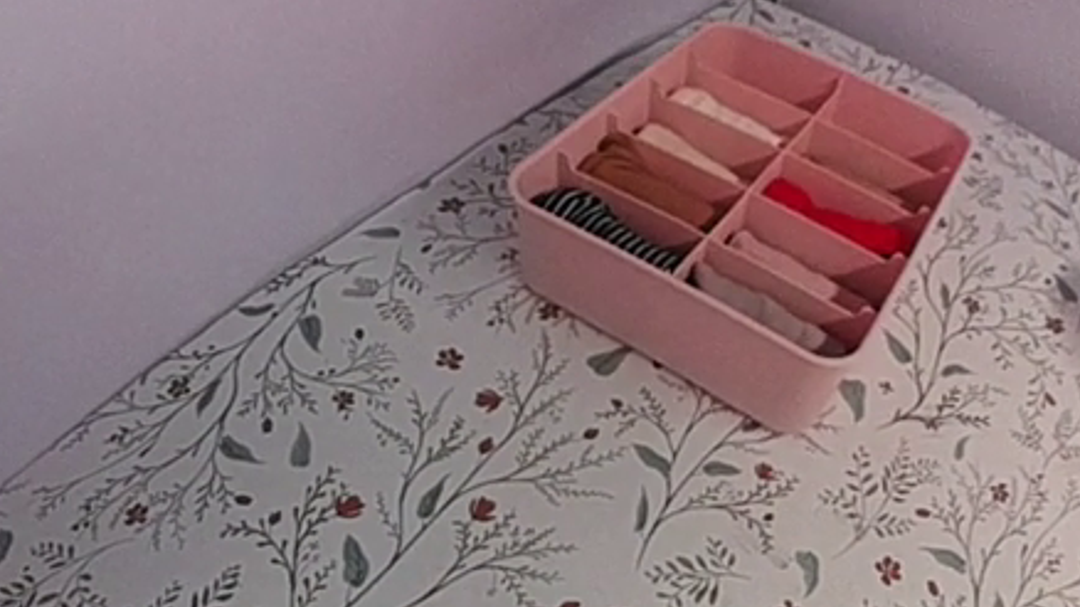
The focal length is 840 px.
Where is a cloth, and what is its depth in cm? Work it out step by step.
Location: (580, 208)
Edges: (547, 190), (678, 260)
Span in pixels = √((678 − 547)² + (260 − 190)²) = 149 px
Physical span ≈ 9.2 cm
Depth = focal length × physical span ÷ span in pixels = 840 × 9.2 ÷ 149 = 51.9 cm
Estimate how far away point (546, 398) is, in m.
0.505
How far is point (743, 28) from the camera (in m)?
0.623
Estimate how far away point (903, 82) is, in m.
0.735
